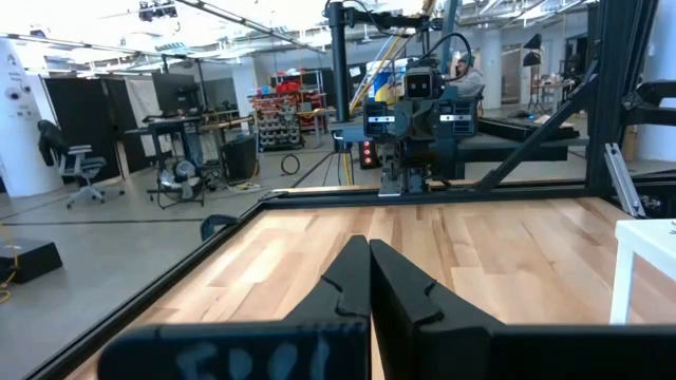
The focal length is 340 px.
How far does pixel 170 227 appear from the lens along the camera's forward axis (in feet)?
9.292

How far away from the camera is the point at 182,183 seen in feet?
11.856

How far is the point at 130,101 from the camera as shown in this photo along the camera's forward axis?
4.338 m

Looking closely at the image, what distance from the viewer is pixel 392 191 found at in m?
0.625

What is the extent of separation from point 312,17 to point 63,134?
335.1cm

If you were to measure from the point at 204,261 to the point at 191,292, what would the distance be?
0.077 meters

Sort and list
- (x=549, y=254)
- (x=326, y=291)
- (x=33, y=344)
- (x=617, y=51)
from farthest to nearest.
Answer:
(x=33, y=344) > (x=617, y=51) > (x=549, y=254) > (x=326, y=291)

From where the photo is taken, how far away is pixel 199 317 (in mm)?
375

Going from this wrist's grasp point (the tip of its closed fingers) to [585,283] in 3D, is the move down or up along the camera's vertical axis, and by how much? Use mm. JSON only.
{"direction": "down", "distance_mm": 70}

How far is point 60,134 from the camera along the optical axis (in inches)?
158.90

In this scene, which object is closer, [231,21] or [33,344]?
[33,344]

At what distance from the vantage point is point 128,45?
171.32 inches

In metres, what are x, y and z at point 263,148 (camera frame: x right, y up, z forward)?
(-1.041, 0.604, 4.602)

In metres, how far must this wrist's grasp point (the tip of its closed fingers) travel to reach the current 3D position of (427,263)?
0.317

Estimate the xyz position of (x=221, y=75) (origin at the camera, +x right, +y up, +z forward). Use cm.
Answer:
(-163.6, 161.0, 465.6)

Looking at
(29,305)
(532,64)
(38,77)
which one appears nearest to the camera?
(29,305)

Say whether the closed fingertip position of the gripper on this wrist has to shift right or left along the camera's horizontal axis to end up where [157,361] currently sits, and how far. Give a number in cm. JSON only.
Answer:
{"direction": "left", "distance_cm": 3.0}

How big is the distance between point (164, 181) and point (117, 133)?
4.421 feet

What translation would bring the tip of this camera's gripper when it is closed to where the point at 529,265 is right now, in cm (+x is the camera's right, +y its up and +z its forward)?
(19.7, -6.0, 26.4)

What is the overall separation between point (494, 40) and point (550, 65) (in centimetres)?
67.4

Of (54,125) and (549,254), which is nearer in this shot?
(549,254)

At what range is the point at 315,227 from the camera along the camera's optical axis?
1.770 feet

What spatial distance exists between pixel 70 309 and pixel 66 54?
12.433 feet

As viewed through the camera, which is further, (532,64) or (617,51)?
(532,64)

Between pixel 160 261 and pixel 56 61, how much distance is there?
3.609m

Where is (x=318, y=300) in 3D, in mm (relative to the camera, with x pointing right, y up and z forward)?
(-4, -21, 66)

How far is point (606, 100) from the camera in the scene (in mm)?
596
